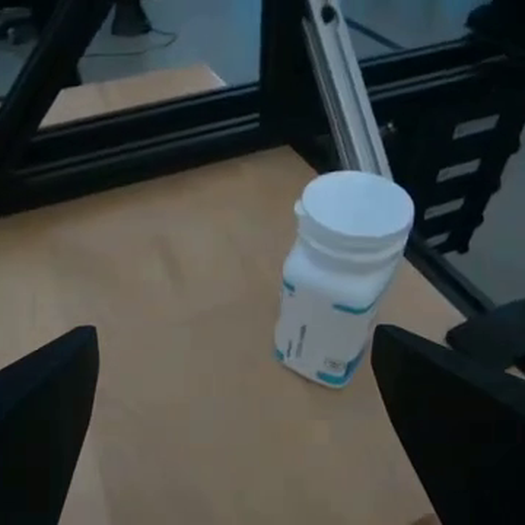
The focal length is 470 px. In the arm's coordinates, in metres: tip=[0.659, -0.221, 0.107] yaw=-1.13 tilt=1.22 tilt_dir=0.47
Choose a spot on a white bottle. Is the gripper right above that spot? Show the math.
White bottle: pixel (353, 209)
Spot straight below the gripper: (245, 516)
Error right in the image ≈ 0.044 m
Error up in the image ≈ 0.065 m
Image right, in the arm's axes = (cos(yaw), sin(yaw)) = (cos(-1.13), sin(-1.13)) = (0.427, -0.904)
Image up, in the arm's axes = (-sin(yaw), cos(yaw)) = (0.904, 0.427)
Move = error right × image right + error up × image up = 0.044 × (0.427, -0.904) + 0.065 × (0.904, 0.427) = (0.078, -0.012) m
Target = tip + move = (0.659, -0.221) + (0.078, -0.012) = (0.737, -0.233) m
Length of the move = √(0.078² + (-0.012)²) = 0.079 m
Lined up (within 0.02 m)? 0.079 ≥ 0.02, so no
